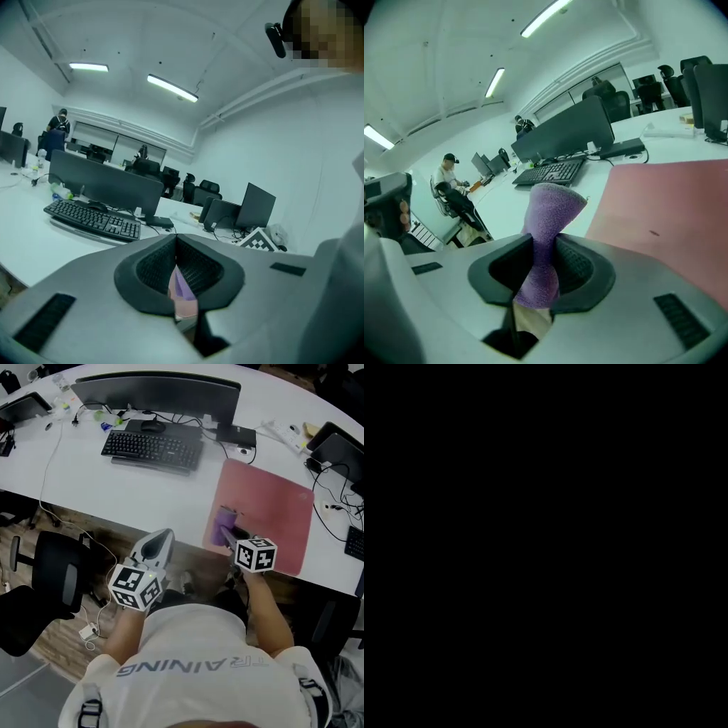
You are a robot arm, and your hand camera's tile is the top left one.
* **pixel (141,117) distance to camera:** 2.9 m
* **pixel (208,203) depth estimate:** 0.9 m
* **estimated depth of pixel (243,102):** 1.8 m
